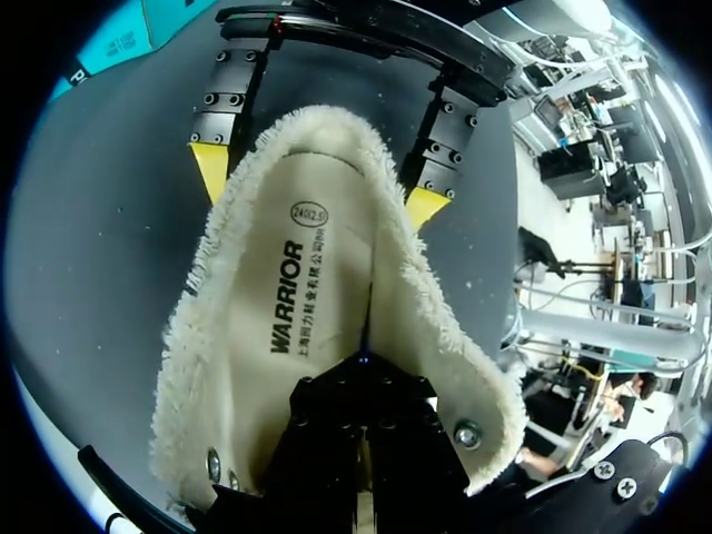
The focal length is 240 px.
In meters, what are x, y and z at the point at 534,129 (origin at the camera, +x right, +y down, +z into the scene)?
(1.274, -1.064, 1.141)

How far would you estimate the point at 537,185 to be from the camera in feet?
5.025

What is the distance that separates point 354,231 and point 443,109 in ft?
0.231

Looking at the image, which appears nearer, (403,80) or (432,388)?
(432,388)

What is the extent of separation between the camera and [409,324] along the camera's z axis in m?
0.087

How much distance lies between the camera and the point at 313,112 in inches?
3.15

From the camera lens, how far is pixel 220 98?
62 mm

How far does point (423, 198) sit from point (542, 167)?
2148 millimetres

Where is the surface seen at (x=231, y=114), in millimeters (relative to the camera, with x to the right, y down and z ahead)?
(-53, -64, 68)

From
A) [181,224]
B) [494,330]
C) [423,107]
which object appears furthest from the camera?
[494,330]

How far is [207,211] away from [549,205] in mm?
2472

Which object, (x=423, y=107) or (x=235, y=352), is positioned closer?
(x=235, y=352)

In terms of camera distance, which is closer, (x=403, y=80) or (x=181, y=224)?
(x=181, y=224)

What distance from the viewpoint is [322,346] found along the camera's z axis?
0.105 meters

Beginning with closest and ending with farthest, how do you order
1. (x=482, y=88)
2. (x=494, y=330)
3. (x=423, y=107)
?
(x=482, y=88)
(x=423, y=107)
(x=494, y=330)

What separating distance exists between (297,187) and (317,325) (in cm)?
6.2

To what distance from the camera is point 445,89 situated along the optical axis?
7.6cm

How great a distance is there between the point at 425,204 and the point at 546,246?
0.941 metres

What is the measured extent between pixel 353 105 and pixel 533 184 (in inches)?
81.78

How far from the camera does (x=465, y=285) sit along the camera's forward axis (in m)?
0.171

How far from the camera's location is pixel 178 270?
0.319 ft

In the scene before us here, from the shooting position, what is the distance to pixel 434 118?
3.32 inches

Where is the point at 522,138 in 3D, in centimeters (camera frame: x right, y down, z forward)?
(124.6, -105.1, 129.3)
